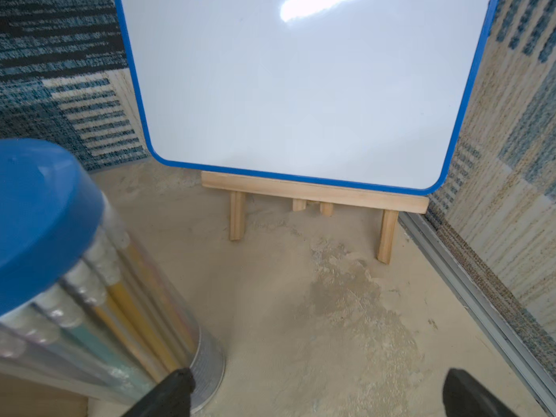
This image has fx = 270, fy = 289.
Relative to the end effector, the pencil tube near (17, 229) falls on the left.
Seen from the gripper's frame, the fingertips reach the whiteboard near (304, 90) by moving 1.5 centimetres to the left, 8.9 centimetres up and 19.9 centimetres forward.
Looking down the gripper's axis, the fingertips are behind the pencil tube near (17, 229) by 0.8 centimetres.
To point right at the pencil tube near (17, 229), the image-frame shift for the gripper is up.
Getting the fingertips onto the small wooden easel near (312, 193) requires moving 0.7 centimetres to the left, 0.5 centimetres up and 19.0 centimetres forward.
